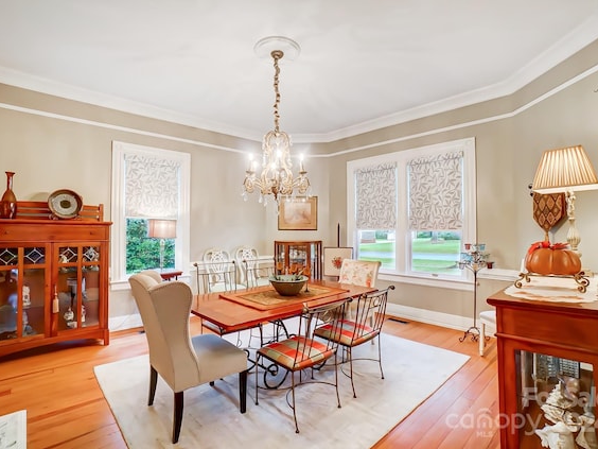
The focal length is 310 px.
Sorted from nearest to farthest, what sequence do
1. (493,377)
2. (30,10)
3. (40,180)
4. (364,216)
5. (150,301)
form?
(150,301) < (30,10) < (493,377) < (40,180) < (364,216)

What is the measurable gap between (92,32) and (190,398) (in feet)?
10.4

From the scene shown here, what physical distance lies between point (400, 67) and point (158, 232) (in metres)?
3.47

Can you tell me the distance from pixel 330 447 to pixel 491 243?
3.12 meters

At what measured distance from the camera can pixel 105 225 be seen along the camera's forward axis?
359 cm

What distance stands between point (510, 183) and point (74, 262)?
5061 millimetres

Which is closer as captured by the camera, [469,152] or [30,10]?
[30,10]

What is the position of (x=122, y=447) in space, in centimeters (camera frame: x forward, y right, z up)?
(192, -110, -138)

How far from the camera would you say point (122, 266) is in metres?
4.08

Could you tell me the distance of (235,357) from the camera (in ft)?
7.26

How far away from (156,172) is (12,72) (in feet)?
5.80

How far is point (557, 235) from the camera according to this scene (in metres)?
3.05

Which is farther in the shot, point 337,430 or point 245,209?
point 245,209

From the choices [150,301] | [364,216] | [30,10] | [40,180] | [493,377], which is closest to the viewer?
[150,301]

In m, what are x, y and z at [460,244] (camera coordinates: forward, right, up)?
(4.18, 2.15, -0.27)

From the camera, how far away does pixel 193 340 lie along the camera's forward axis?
247 cm

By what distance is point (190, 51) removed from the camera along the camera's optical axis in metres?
2.94

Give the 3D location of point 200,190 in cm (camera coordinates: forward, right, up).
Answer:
(486, -154, 53)

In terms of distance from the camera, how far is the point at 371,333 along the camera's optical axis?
2.81 metres

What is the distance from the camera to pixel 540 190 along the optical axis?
7.23 ft

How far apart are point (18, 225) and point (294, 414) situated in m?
3.23

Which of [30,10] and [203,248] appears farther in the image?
[203,248]

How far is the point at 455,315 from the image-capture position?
4.16 meters
